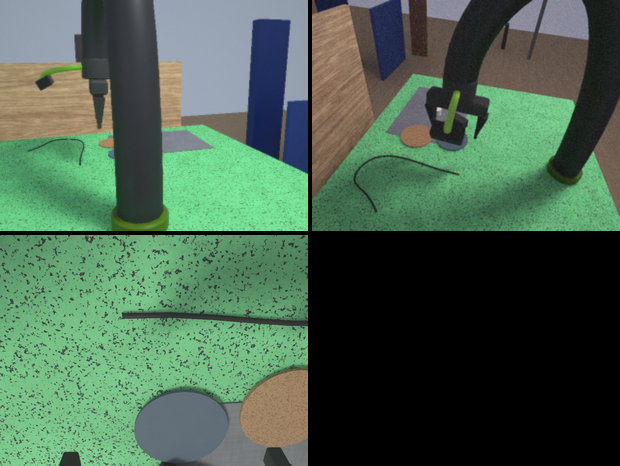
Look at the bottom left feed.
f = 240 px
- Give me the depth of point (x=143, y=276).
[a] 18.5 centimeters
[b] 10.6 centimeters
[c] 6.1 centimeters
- a
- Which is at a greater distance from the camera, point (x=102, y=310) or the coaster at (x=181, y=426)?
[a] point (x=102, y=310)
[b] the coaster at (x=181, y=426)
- b
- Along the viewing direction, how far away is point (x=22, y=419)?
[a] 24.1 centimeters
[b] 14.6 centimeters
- a
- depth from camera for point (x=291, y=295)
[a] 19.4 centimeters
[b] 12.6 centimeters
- a
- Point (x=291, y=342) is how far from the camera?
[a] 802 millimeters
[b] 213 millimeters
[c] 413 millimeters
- b
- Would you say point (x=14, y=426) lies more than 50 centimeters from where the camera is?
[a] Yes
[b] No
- b
